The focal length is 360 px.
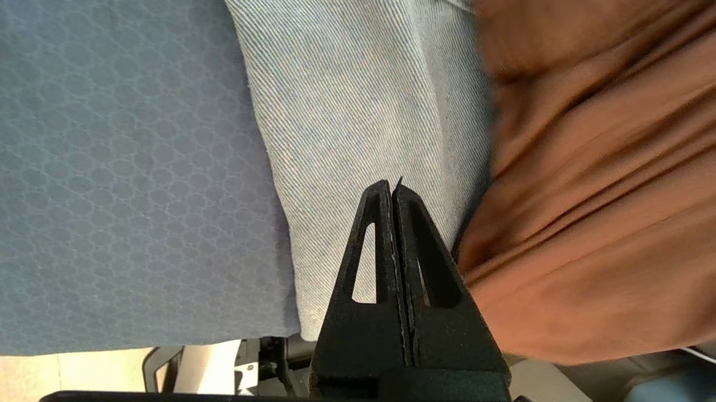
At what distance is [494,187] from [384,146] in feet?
0.191

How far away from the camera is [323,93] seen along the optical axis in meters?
0.140

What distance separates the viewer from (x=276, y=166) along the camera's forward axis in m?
0.146

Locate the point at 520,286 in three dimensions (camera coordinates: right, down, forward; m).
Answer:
(0.081, 0.041, 0.182)

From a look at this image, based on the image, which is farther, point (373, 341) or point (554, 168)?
point (554, 168)

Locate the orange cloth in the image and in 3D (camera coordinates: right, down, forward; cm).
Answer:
(587, 195), at (9.9, -0.5, 15.7)

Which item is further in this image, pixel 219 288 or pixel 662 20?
pixel 219 288

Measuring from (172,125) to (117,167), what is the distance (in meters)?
0.026

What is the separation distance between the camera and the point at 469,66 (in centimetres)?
16.1

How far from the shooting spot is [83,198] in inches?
5.34

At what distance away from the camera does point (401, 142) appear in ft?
0.547

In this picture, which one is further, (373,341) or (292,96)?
(292,96)

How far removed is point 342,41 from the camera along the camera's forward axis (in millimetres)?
134

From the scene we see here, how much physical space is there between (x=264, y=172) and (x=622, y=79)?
14.7 centimetres

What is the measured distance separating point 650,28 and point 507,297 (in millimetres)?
130

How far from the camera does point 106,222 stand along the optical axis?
143 millimetres

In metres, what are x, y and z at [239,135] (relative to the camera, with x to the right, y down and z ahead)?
(-0.047, -0.028, 0.142)

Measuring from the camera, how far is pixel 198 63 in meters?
0.126
